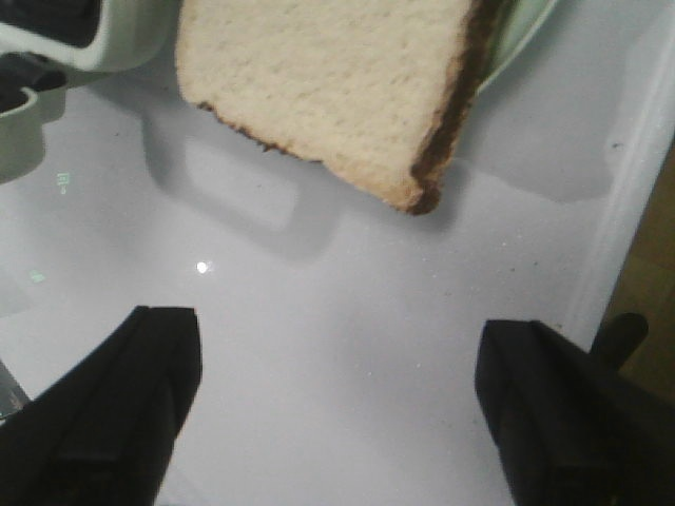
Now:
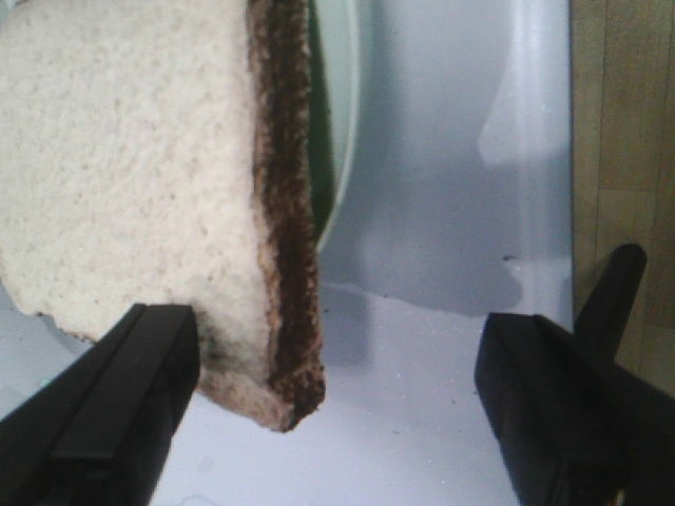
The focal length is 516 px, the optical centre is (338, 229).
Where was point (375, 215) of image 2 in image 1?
[510, 103]
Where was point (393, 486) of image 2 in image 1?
[426, 341]
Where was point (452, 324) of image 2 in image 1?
[536, 201]
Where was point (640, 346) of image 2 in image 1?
hidden
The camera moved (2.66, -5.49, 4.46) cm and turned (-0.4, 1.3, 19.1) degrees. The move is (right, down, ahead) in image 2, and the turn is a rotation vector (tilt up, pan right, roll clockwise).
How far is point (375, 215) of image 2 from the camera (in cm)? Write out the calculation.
Match in image 1: (510, 103)
Lens distortion: small
Without the rotation = (510, 103) rotated by (0.4, -1.3, -19.1) degrees = (447, 53)
Disparity in y = 53 - 215 = -162 px
Pixels from centre = 53 - 229 = -176 px
Depth = (focal length * move down - pixels from centre * move ahead) / disparity = (516 * (-5.49) - (-176) * 4.46) / (-162) = (-2832.84 - (-784.96)) / (-162) = -2047.88 / (-162) = 12.6 cm
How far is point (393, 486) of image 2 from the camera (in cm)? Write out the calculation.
Match in image 1: (426, 341)
Lens distortion: small
Without the rotation = (426, 341) rotated by (0.4, -1.3, -19.1) degrees = (445, 304)
Disparity in y = 304 - 486 = -182 px
Pixels from centre = 304 - 229 = 75 px
Depth = (focal length * move down - pixels from centre * move ahead) / disparity = (516 * (-5.49) - 75 * 4.46) / (-182) = (-2832.84 - 334.5) / (-182) = -3167.34 / (-182) = 17.4 cm
